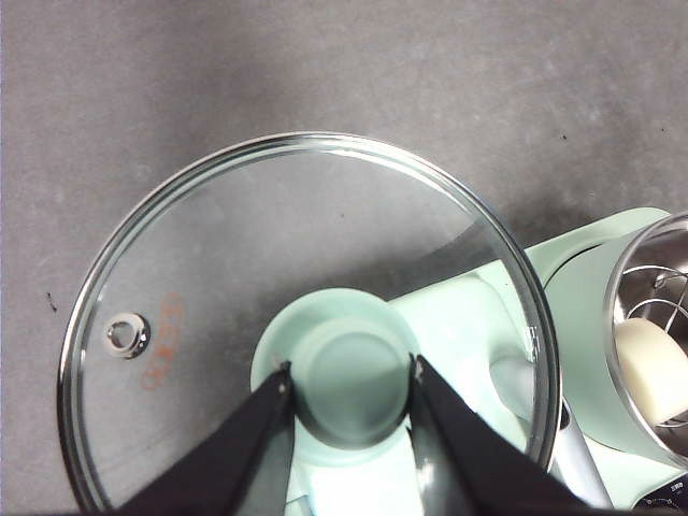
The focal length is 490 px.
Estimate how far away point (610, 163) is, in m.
0.46
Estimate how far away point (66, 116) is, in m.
0.40
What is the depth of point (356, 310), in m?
0.12
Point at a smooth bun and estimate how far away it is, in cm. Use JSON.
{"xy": [653, 369], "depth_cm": 28.7}
